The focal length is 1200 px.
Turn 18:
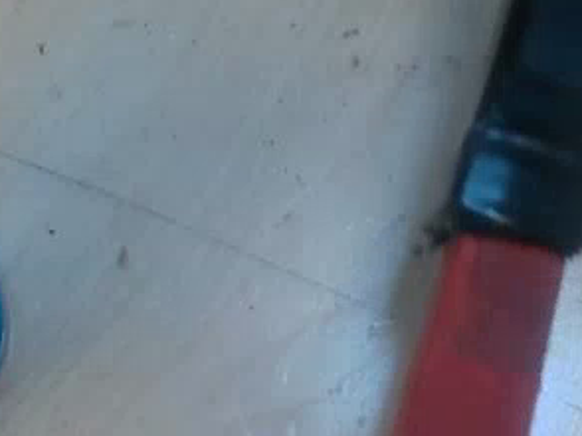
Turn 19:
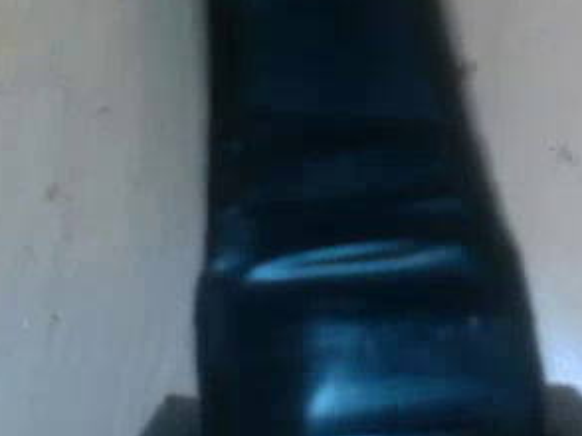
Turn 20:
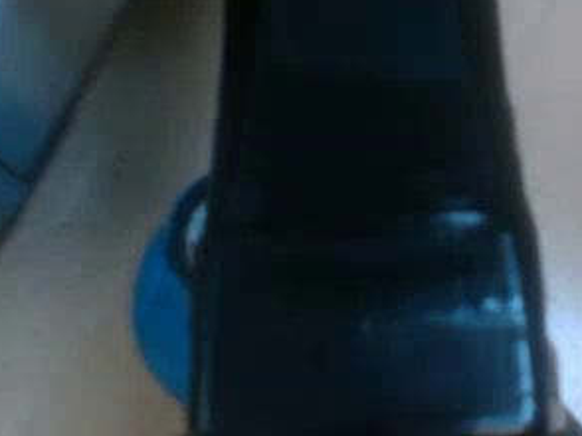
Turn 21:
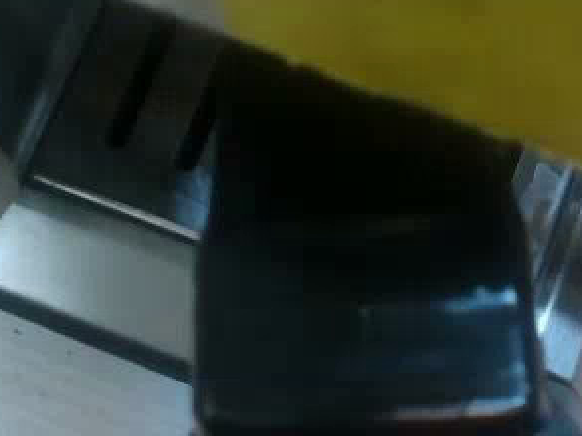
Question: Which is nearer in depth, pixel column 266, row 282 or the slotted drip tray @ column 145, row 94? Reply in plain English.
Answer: The nearer one is pixel column 266, row 282.

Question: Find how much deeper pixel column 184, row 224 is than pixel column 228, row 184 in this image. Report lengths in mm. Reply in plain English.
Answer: by 157 mm

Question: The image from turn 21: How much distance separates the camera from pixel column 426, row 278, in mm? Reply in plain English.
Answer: It's about 91 mm away.

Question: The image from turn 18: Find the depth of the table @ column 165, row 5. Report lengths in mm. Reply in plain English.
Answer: Approximately 296 mm.

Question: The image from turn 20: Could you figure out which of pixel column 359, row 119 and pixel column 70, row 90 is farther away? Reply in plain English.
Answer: Pixel column 70, row 90 is further.

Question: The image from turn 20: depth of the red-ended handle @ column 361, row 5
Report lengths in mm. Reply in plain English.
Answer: Looks like 96 mm.

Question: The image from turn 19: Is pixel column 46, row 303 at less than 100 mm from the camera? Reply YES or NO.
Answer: NO

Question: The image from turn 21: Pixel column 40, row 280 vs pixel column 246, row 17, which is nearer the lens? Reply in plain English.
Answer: That would be pixel column 246, row 17.

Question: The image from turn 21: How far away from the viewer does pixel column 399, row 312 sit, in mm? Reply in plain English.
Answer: I'd estimate 90 mm.

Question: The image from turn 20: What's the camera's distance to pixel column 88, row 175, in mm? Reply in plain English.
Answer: Close to 265 mm.

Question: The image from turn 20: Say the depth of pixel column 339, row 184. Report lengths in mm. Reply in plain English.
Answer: It's about 92 mm away.

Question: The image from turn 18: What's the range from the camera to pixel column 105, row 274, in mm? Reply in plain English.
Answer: Around 281 mm.

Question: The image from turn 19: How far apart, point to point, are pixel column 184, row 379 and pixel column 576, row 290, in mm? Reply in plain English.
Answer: They're about 74 mm apart.

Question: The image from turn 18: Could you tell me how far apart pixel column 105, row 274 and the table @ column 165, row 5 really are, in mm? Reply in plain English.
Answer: Looks like 68 mm.

